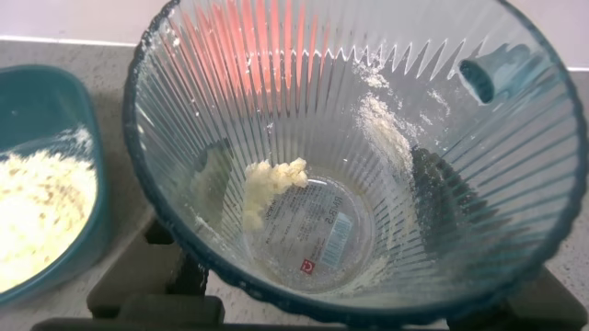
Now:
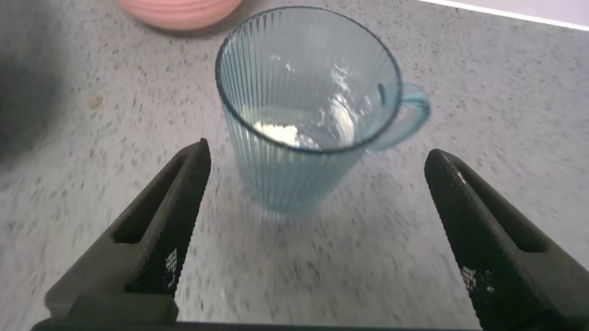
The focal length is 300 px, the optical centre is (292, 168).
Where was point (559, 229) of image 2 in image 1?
[572, 257]
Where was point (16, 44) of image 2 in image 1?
[114, 145]
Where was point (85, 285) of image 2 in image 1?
on the gripper
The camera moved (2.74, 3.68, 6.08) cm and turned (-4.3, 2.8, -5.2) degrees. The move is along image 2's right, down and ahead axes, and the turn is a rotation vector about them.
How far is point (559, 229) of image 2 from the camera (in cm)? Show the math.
Same point in image 1: (572, 257)
Lens distortion: small
Without the rotation = (572, 257) rotated by (4.3, -2.8, 5.2) degrees = (533, 253)
Parallax in x = 533 - 559 = -26 px
Pixels from centre = 533 - 292 = 241 px
Depth = (focal length · move right - pixels from centre · move ahead) / parallax = (300 · 2.74 - 241 · 6.08) / (-26) = (822 - 1465.28) / (-26) = -643.28 / (-26) = 24.7 cm
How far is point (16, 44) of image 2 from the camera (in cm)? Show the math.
Same point in image 1: (114, 145)
Lens distortion: small
Without the rotation = (114, 145) rotated by (4.3, -2.8, 5.2) degrees = (96, 104)
Parallax in x = 96 - 16 = 80 px
Pixels from centre = 96 - 292 = -196 px
Depth = (focal length · move right - pixels from centre · move ahead) / parallax = (300 · 2.74 - (-196) · 6.08) / 80 = (822 - (-1191.68)) / 80 = 2013.68 / 80 = 25.2 cm
